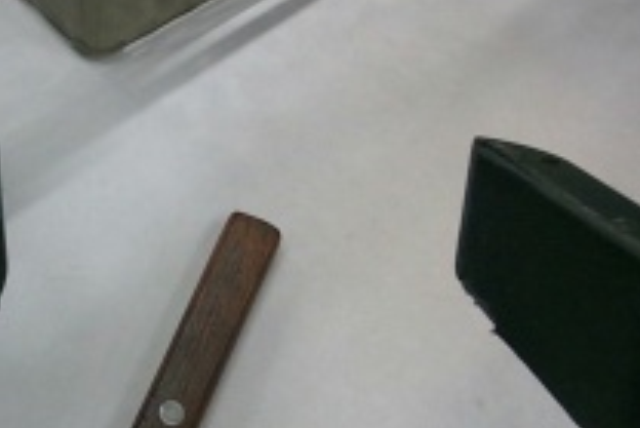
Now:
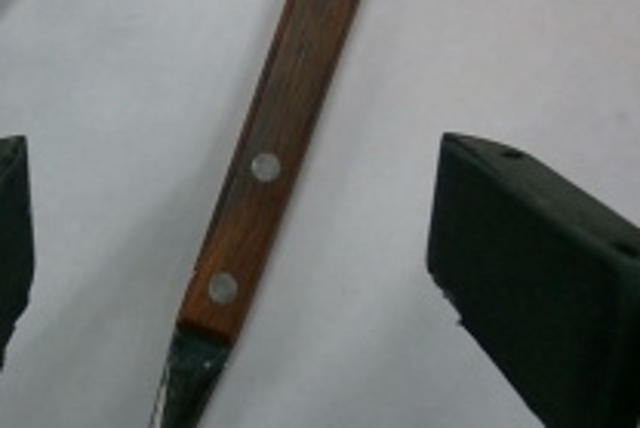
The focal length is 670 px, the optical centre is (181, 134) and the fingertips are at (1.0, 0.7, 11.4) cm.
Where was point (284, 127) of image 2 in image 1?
[192, 378]
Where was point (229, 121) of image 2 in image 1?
[143, 371]
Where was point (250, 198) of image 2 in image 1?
out of view
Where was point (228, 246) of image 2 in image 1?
out of view
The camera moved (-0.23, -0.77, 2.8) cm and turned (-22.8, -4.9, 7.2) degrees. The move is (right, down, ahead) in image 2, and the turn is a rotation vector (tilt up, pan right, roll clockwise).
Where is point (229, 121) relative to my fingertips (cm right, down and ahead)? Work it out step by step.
Same point in image 1: (143, 371)
Lens distortion: small
Corrected for the turn = (143, 371) rotated by (22.8, 4.9, -7.2) degrees = (213, 95)
Shift in y = 95 - 121 = -26 px
Pixels from centre = 95 - 134 = -39 px
Depth = (focal length * move down - pixels from centre * move ahead) / shift = (670 * (-0.77) - (-39) * 2.8) / (-26) = (-515.9 - (-109.2)) / (-26) = -406.7 / (-26) = 15.6 cm
Right of the camera = (x - centre x) * depth / focal length = (229 - 181) * 15.6 / 670 = 1.1 cm
Down from the camera = (y - centre y) * depth / focal length = (121 - 134) * 15.6 / 670 = -0.3 cm
Offset = (right, down, depth) - fingertips = (1.1, -0.3, 15.6) - (1.0, 0.7, 11.4) = (0.1, -1.0, 4.2) cm
Between the fingers? no
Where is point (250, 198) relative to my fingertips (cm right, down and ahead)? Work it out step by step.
Same point in image 1: out of view, so can't triangulate
Depth ≈ 14.0 cm
Right of the camera = (x - centre x) * depth / focal length = (250 - 181) * 14.0 / 670 = 1.4 cm
Down from the camera = (y - centre y) * depth / focal length = (198 - 134) * 14.0 / 670 = 1.3 cm
Offset = (right, down, depth) - fingertips = (1.4, 1.3, 14.0) - (1.0, 0.7, 11.4) = (0.4, 0.6, 2.6) cm
Between the fingers? no
